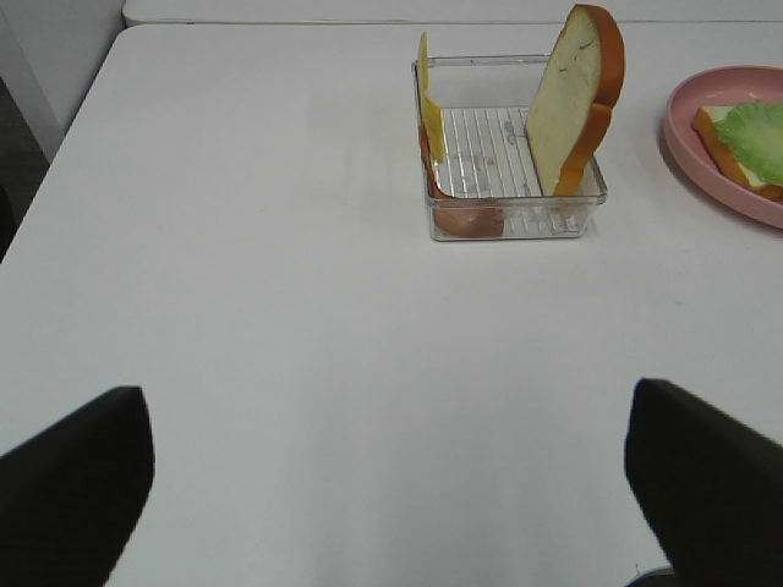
sideways and up-down gripper shift to the bread @ (580,86) ... 146 millimetres to the right, then 38 millimetres up
the bread @ (580,86) ahead of fingertips along the tool axis ... 361 millimetres
